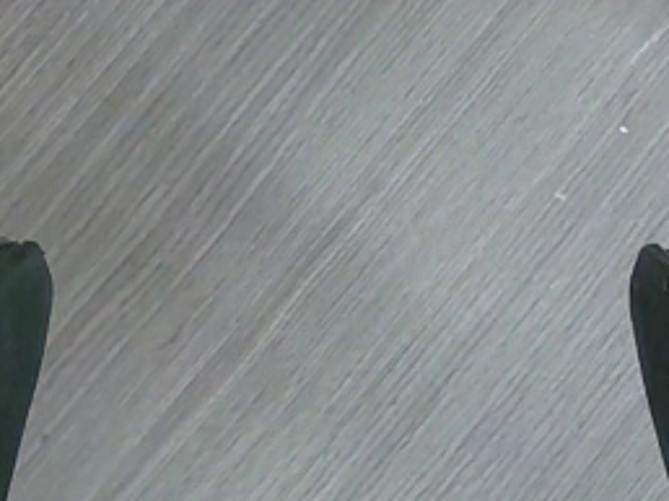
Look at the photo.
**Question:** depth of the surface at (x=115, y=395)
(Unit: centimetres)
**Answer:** roughly 36.5 cm

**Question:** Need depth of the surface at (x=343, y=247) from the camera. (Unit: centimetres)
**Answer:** roughly 36.8 cm

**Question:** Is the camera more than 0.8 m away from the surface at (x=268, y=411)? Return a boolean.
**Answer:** false

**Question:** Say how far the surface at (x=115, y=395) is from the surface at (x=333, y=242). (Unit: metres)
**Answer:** roughly 0.093 m

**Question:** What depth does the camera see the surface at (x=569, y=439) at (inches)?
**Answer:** roughly 14.8 in

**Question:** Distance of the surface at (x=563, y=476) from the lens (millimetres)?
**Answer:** roughly 377 mm

